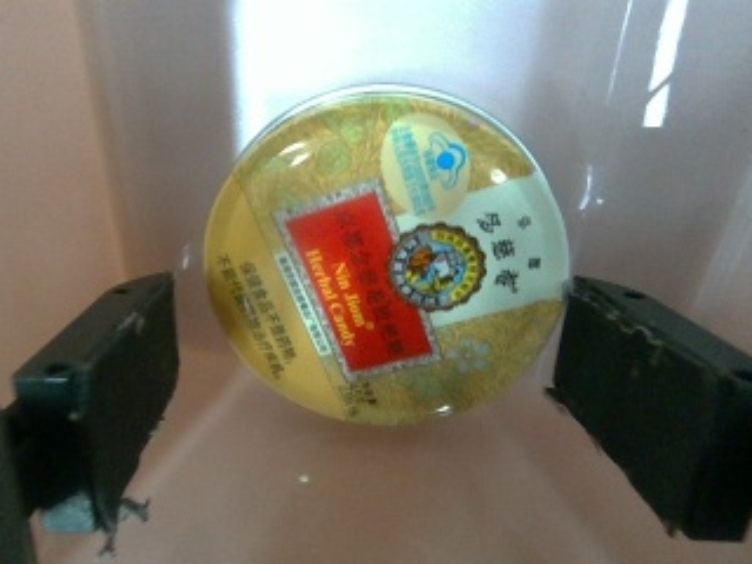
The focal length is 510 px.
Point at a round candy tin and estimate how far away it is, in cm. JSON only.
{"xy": [388, 252], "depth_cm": 9.5}
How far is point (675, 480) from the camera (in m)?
0.070
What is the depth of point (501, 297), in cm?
9.6
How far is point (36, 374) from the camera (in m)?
0.064
